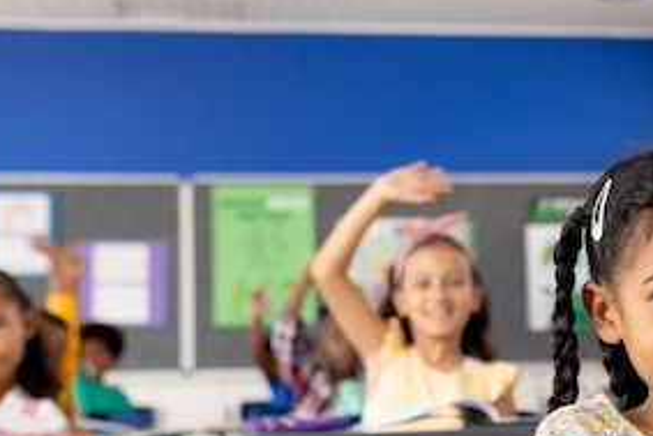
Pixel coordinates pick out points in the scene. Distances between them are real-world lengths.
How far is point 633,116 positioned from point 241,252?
2.15 metres

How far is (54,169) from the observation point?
22.9ft

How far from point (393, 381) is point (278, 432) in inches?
30.2

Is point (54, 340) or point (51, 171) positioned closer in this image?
point (54, 340)

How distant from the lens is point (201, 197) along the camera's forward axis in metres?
6.99

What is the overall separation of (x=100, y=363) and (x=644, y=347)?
5.15m

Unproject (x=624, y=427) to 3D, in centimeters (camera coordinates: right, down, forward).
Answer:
(27, 19, 123)

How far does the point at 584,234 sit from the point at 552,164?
5741 millimetres

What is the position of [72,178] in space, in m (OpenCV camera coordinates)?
(-1.23, -0.19, 6.96)

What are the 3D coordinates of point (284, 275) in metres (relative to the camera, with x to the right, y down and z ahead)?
(-0.20, 0.28, 6.89)

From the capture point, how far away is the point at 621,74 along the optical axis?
723cm

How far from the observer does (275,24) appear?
7.19 meters

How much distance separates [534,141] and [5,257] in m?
2.68

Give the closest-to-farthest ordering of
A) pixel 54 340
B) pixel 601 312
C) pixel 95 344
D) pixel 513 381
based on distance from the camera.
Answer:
pixel 601 312
pixel 513 381
pixel 54 340
pixel 95 344

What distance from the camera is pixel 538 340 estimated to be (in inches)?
277

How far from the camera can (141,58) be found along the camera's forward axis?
711 centimetres

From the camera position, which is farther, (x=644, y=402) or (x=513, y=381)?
(x=513, y=381)

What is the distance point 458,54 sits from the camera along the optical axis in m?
7.23

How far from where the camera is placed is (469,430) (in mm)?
2186

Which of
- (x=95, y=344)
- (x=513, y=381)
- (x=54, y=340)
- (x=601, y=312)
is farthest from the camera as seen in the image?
(x=95, y=344)

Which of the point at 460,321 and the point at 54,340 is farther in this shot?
the point at 54,340

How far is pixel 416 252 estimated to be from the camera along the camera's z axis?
3.17 m

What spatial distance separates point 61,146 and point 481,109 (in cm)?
210
